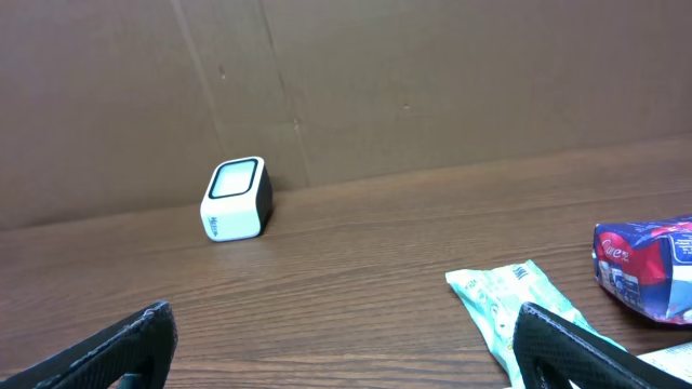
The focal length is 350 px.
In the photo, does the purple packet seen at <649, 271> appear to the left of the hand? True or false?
false
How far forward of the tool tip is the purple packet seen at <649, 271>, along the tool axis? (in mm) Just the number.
115
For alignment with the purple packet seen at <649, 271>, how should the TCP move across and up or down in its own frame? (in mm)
right: 200 and down: 70
